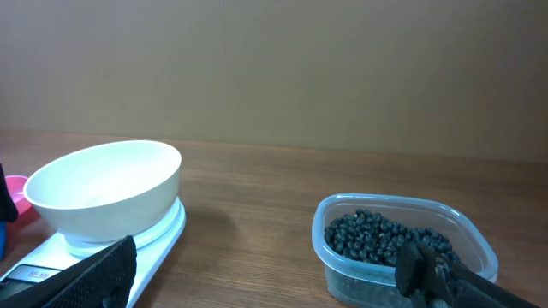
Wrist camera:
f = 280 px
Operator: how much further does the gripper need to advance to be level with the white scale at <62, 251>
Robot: 16.7 cm
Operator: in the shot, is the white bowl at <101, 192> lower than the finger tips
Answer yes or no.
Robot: no
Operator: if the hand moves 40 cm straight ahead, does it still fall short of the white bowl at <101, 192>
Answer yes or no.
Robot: no
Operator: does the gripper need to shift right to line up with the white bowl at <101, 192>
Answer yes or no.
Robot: no
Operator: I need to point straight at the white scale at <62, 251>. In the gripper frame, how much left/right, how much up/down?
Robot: left: 24.2 cm, down: 16.4 cm
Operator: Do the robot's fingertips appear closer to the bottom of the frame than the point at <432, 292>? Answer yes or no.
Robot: no
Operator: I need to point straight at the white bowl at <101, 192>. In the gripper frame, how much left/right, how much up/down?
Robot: left: 24.0 cm, down: 14.0 cm
